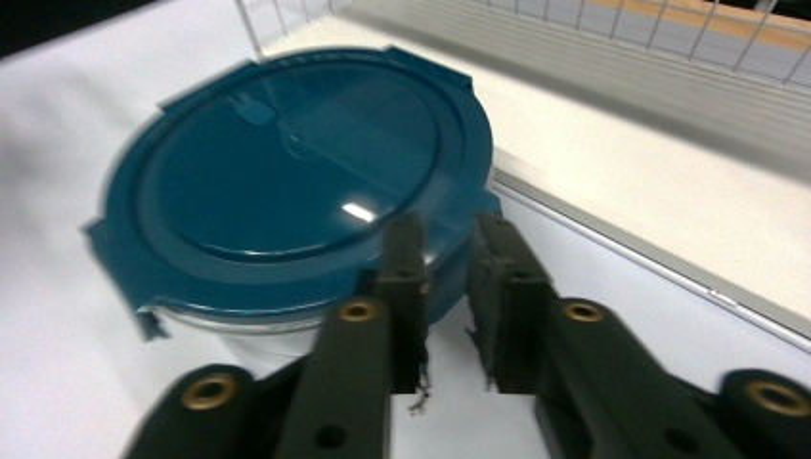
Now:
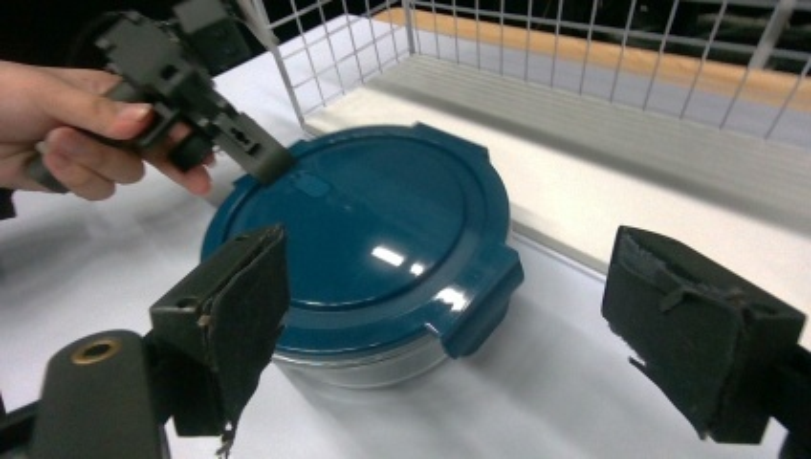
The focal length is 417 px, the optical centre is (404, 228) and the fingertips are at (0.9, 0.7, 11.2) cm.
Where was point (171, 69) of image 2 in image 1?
out of view
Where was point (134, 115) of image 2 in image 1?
out of view
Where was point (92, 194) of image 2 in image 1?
out of view
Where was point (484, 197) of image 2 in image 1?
[463, 133]
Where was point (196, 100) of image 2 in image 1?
out of view
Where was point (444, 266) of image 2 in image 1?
[407, 211]
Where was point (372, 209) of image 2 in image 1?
[323, 143]
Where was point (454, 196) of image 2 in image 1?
[425, 131]
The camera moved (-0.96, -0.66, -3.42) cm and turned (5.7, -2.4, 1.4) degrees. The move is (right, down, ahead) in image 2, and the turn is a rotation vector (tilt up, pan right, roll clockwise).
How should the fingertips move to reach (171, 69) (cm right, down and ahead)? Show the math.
In image 1: out of view, so can't triangulate
Depth ≈ 21.2 cm
Right of the camera ≈ -12.0 cm
Down from the camera ≈ -8.2 cm
Offset = (right, down, depth) − fingertips = (-12.0, -8.2, 21.2) − (0.9, 0.7, 11.2) = (-12.9, -8.9, 10.0) cm
Between the fingers? no
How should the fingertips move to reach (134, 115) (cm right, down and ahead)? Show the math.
In image 1: out of view, so can't triangulate
Depth ≈ 22.3 cm
Right of the camera ≈ -14.6 cm
Down from the camera ≈ -6.1 cm
Offset = (right, down, depth) − fingertips = (-14.6, -6.1, 22.3) − (0.9, 0.7, 11.2) = (-15.5, -6.8, 11.1) cm
Between the fingers? no
